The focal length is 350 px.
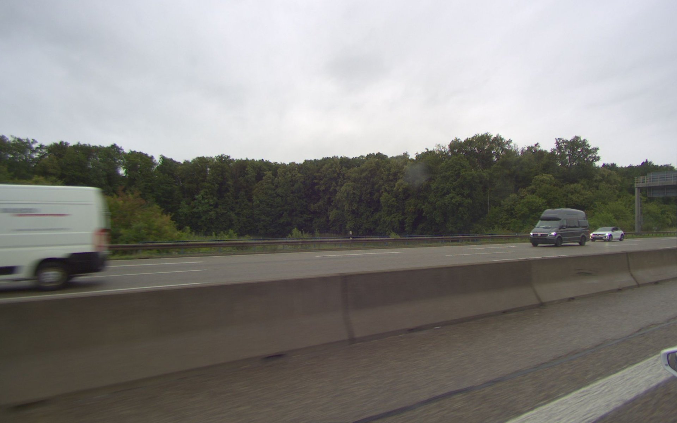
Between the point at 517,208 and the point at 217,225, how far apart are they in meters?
80.2

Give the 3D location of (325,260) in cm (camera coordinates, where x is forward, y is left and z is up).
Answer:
(1458, 65, -187)

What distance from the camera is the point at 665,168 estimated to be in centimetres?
5126

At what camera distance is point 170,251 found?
9.70 metres

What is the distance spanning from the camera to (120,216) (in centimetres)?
899

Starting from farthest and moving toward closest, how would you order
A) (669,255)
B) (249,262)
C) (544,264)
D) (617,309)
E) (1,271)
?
(249,262) > (669,255) > (1,271) > (544,264) > (617,309)

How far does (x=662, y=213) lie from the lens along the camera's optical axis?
257ft

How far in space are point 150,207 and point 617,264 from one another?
11782 mm

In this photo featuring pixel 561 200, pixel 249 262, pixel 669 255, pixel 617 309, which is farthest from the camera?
pixel 561 200

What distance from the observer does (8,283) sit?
8380 millimetres

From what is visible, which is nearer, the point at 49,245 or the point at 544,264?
the point at 544,264

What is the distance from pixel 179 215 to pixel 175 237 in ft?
1.92

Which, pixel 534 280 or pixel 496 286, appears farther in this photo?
pixel 534 280

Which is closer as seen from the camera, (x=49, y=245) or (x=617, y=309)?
(x=617, y=309)

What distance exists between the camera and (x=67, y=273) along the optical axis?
27.7ft

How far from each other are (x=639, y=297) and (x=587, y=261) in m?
1.11

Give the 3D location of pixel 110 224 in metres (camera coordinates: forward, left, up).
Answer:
(8.85, 5.89, -0.26)

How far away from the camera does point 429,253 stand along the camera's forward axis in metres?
17.5

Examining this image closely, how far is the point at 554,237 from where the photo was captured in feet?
89.7

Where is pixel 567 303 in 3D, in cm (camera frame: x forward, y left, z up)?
(655, -427, -162)

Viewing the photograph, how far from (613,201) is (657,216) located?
1158 cm

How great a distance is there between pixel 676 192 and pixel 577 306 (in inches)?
2470

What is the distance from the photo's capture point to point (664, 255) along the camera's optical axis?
9.80m
